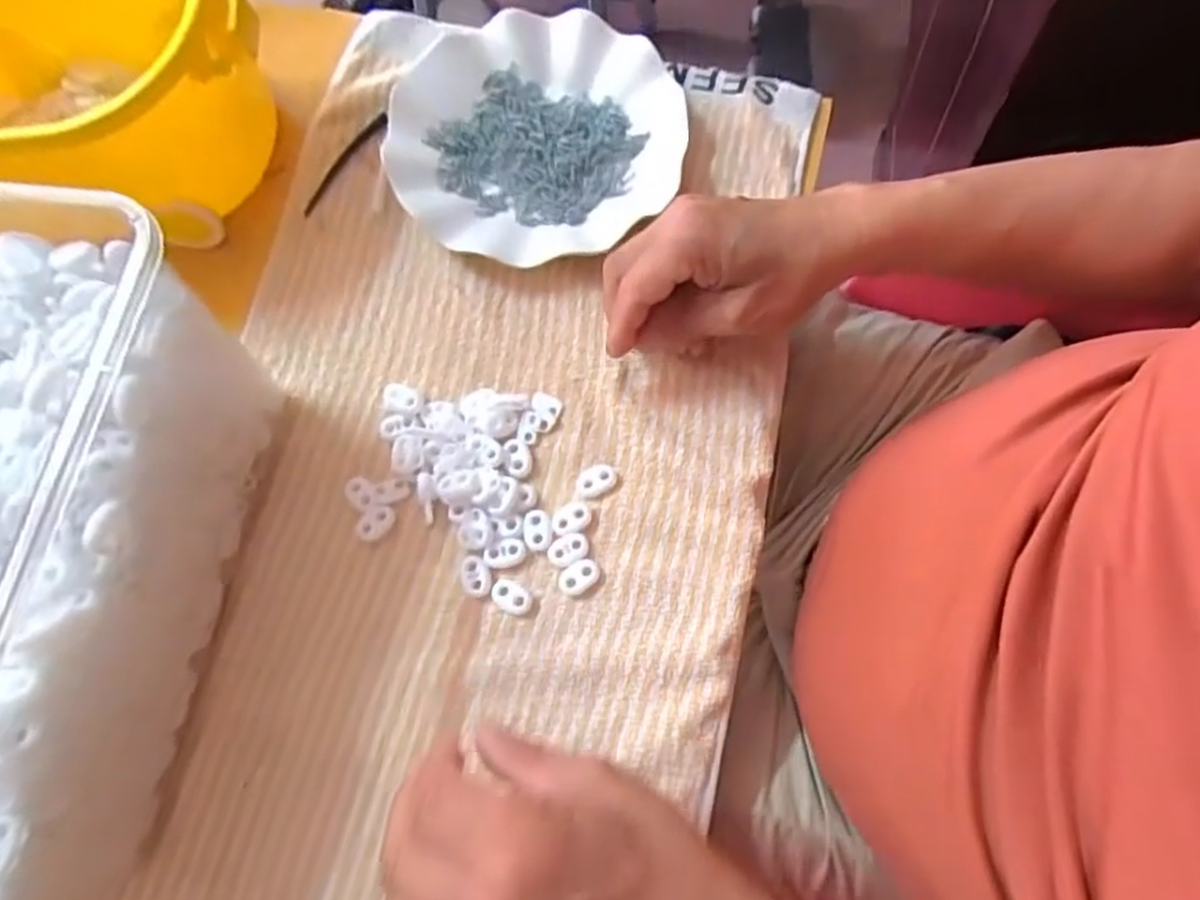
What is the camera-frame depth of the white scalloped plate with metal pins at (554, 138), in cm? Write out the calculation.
Edges: (382, 140), (689, 138)
Actual span across the view ≈ 19.6 cm
Span in the image = √((689 − 382)² + (140 − 138)²) = 307 px
Focal length ≈ 690 px
Depth = focal length × actual span ÷ span in the image = 690 × 19.6 ÷ 307 = 44.1 cm
